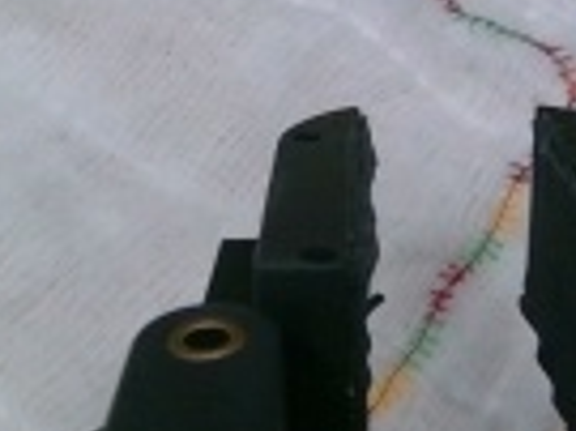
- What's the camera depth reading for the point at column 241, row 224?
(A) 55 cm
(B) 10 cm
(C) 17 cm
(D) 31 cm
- (C) 17 cm
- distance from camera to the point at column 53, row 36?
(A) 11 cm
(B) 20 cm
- (B) 20 cm
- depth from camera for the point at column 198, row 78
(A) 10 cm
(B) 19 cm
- (B) 19 cm
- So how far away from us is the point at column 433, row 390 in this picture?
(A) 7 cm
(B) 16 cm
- (B) 16 cm
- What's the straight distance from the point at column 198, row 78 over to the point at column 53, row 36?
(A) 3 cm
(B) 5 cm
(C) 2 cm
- (A) 3 cm
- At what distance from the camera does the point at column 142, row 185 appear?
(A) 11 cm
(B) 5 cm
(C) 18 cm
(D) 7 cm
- (C) 18 cm
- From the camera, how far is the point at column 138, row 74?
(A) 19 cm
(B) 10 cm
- (A) 19 cm
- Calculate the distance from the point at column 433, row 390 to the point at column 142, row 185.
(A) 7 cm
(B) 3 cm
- (A) 7 cm
